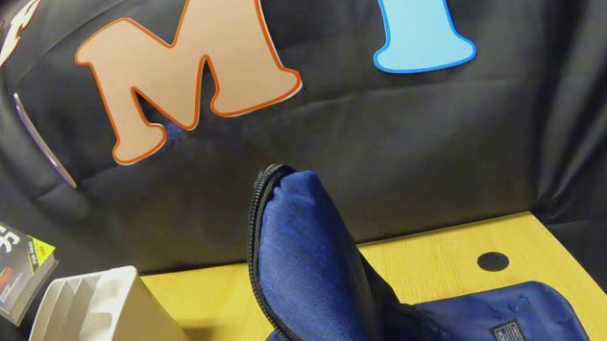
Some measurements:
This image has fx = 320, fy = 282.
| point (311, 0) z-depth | 39.8 cm. |
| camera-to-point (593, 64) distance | 33.0 cm. |
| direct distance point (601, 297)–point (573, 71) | 43.9 cm. |
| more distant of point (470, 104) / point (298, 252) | Point (470, 104). |
